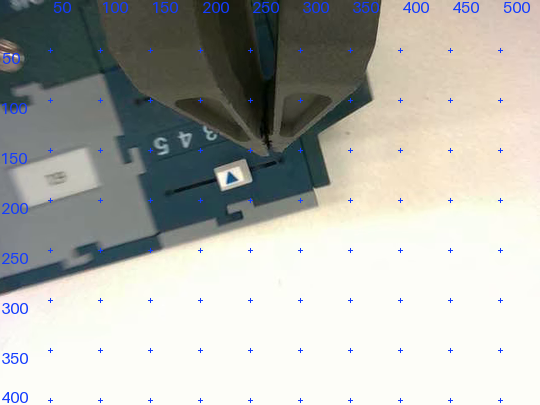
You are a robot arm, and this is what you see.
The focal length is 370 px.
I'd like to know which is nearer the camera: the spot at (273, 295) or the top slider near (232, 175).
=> top slider near (232, 175)
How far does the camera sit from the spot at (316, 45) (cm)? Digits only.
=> 7.0
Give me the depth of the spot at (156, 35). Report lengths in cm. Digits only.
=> 7.1
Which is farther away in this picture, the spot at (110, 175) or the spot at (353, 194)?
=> spot at (353, 194)
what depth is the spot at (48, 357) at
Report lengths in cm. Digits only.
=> 34.6
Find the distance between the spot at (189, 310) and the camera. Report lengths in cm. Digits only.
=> 33.3
